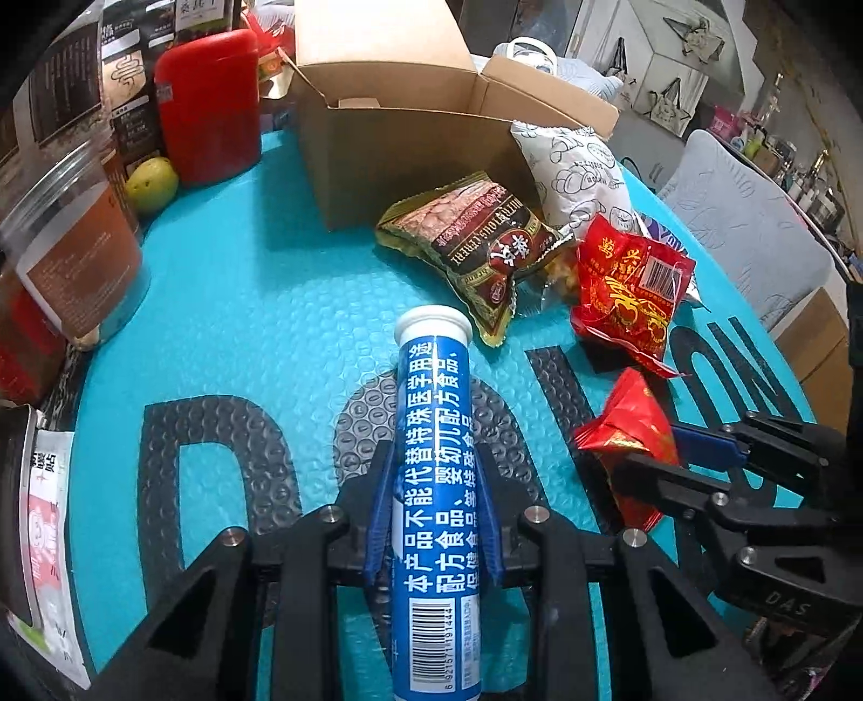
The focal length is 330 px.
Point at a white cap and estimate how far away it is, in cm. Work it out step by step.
Location: (432, 320)
Edges: (395, 326), (471, 326)
Apparent size = 471 - 395 = 76 px
Actual size ≈ 3.1 cm
Depth = focal length × actual size / apparent size = 330 × 3.1 / 76 = 13.5 cm
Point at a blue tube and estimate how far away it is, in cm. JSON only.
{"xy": [436, 553], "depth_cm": 8.4}
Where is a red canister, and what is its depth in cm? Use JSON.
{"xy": [199, 132], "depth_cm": 18.0}
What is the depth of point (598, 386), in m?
0.17
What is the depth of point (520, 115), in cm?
28.5
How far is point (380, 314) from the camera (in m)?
0.17
